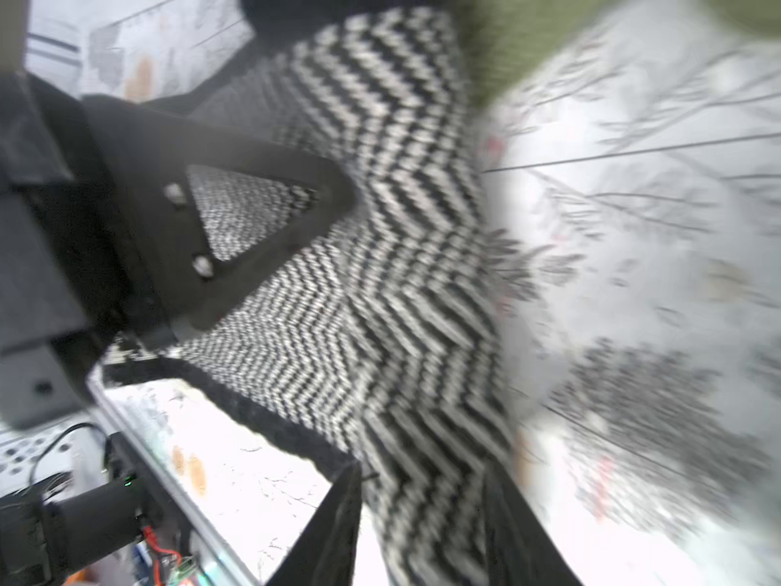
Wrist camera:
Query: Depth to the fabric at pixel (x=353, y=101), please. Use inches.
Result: 5.2 in.
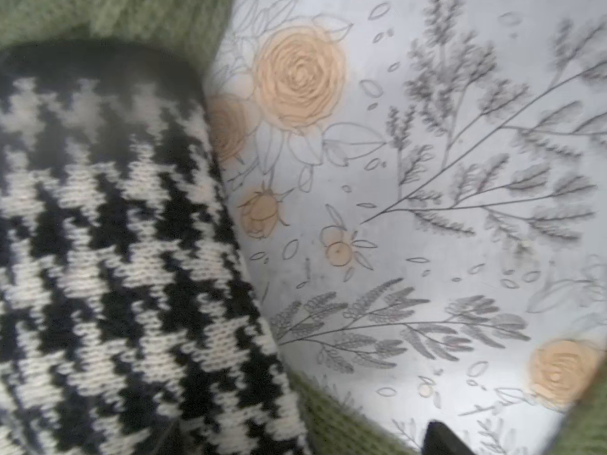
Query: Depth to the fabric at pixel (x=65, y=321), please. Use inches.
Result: 3.9 in.
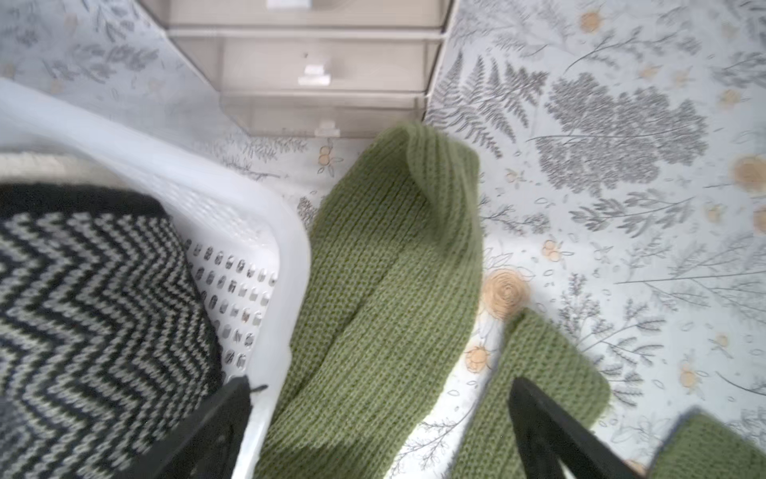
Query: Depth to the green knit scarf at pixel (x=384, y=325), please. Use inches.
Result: 8.7 in.
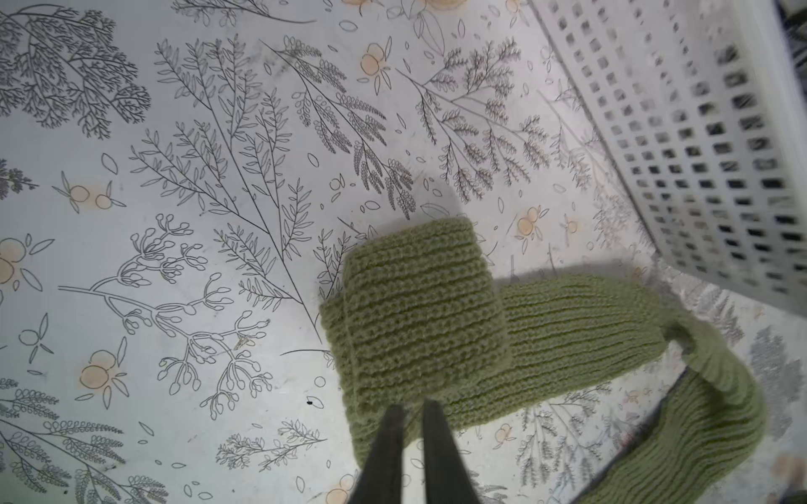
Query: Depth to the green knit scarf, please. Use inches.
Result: 5.8 in.
